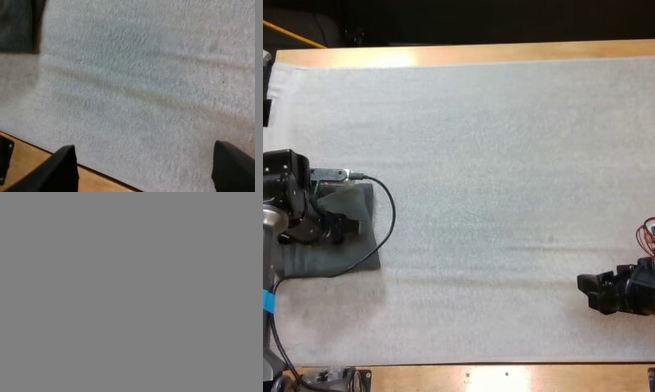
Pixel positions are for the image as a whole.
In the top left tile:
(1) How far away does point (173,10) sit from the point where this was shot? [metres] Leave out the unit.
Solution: 0.337
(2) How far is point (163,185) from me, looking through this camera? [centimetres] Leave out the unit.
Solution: 32.1
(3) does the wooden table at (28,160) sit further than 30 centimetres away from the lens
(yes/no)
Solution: yes
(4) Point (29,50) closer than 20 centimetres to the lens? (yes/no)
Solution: no
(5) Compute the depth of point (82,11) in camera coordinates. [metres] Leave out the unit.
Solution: 0.408
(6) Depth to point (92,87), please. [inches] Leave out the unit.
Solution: 15.2
